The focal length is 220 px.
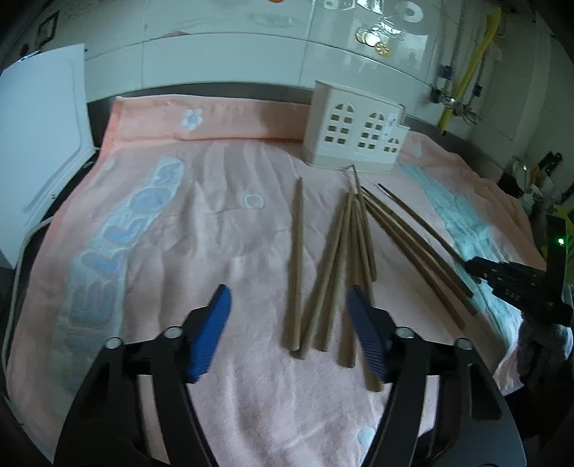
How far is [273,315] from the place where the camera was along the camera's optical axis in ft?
0.550

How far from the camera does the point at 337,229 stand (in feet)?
0.816

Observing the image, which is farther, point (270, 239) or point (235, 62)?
point (235, 62)

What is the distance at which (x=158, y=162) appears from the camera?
1.008ft

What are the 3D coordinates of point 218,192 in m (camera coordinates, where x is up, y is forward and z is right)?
(0.051, 0.269, -0.090)

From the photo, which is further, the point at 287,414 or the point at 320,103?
the point at 320,103

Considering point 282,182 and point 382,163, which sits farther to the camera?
point 382,163

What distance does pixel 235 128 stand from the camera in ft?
1.251

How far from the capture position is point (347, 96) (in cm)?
28.0

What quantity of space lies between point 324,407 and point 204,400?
0.083 m

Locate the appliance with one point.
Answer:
[40,144]

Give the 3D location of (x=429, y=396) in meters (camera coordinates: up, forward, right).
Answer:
(-0.141, 0.121, 0.121)

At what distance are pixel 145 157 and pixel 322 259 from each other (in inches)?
13.44

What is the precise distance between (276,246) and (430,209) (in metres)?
0.301

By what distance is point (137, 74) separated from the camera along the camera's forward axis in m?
0.278

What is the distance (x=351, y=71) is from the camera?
0.378 metres

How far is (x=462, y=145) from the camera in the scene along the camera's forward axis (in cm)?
53.6

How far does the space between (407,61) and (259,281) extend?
1.900ft
